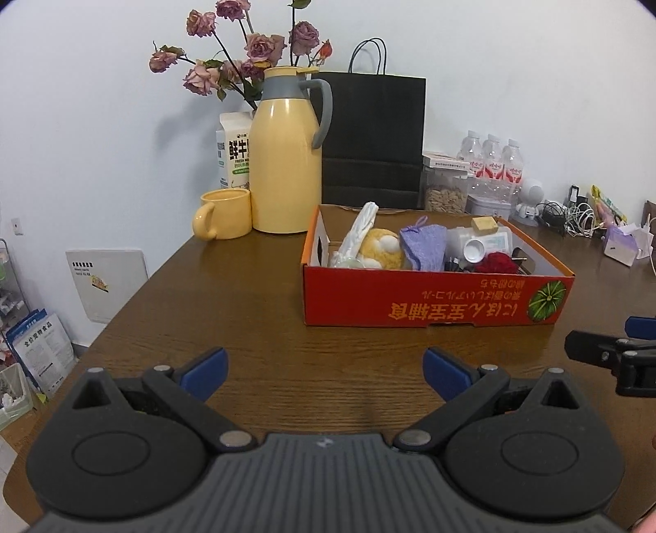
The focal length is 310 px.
### quick q: the spot at pixel (x=223, y=67) under 10 in from the cam? Write 1 for yes and 0 for no.
0

### quick q: the spot at pixel (x=104, y=121) under 14 in from the cam? Write 1 for yes and 0 for no.
0

### quick q: the spot at pixel (x=335, y=420) under 12 in from the cam? Write 1 for yes and 0 for no.
1

### quick q: the spot at pixel (x=543, y=179) under 50 in from the cam? Write 1 for yes and 0 for no.
1

### quick q: the spot at pixel (x=151, y=361) under 20 in from the cam? Write 1 for yes and 0 for no.
1

